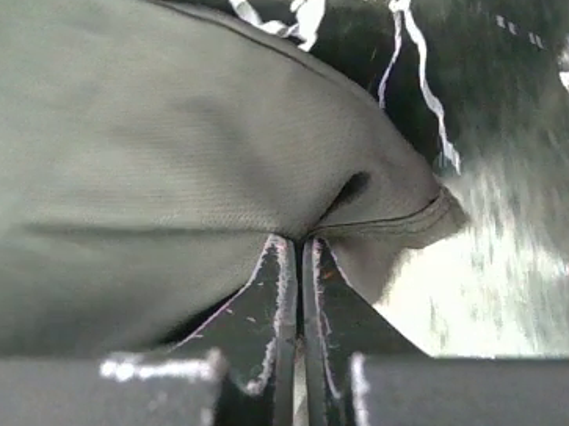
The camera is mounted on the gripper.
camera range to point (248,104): 18.2 centimetres
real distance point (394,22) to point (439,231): 6.4 centimetres
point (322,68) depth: 17.0 centimetres
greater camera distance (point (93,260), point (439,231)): point (93,260)
